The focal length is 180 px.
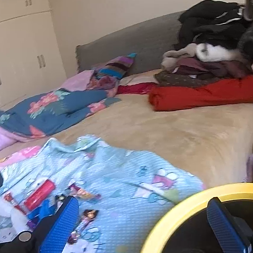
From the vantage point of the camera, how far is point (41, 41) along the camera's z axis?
8.697ft

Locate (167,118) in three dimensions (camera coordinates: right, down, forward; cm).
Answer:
(15.9, -3.3, 70.5)

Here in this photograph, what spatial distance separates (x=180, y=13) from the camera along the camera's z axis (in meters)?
1.330

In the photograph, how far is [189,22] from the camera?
93.1 cm

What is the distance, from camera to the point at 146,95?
1199mm

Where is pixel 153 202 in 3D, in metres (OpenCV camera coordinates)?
(0.048, 0.134, 0.302)

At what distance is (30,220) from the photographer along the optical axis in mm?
261

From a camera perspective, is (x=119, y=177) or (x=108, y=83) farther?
(x=108, y=83)

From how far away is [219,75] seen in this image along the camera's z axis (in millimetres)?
770

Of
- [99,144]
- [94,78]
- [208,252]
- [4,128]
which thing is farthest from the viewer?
[94,78]

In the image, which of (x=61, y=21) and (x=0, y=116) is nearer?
(x=0, y=116)

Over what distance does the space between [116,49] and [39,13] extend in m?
1.999

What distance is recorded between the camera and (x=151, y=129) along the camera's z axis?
644 millimetres

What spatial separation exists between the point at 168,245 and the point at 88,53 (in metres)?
2.305

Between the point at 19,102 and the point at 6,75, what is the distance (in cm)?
49.6

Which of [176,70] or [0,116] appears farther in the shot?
[0,116]

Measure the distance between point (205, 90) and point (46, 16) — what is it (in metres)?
3.179

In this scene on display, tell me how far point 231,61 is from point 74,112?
88.5 centimetres

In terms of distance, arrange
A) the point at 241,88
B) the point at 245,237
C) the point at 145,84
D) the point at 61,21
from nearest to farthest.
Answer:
the point at 245,237
the point at 241,88
the point at 145,84
the point at 61,21

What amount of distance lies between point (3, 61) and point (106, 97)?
2216 millimetres

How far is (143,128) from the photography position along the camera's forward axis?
671 mm

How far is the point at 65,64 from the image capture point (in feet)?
9.767

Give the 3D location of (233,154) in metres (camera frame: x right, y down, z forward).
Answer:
(0.310, 0.074, 0.459)
